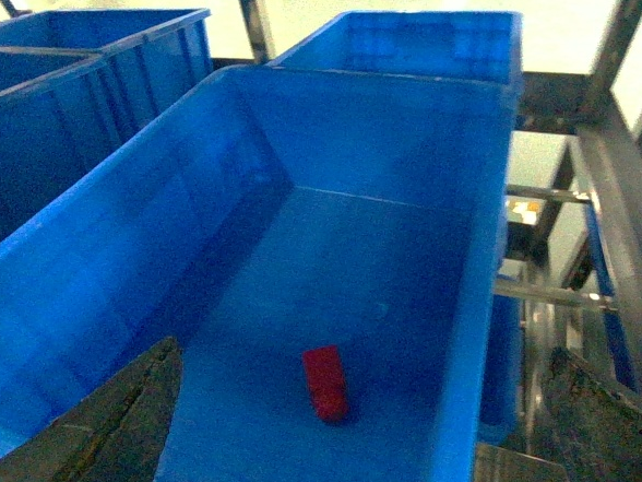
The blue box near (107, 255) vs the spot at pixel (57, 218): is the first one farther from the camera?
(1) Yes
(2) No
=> (1)
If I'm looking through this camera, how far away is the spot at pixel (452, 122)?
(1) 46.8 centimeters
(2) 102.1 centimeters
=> (1)
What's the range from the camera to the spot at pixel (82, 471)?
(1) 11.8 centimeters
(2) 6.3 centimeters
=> (2)
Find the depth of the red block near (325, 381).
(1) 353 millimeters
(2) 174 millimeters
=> (1)
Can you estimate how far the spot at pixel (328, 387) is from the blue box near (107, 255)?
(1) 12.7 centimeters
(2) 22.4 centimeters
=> (2)
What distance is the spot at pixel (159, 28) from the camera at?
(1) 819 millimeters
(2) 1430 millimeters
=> (1)
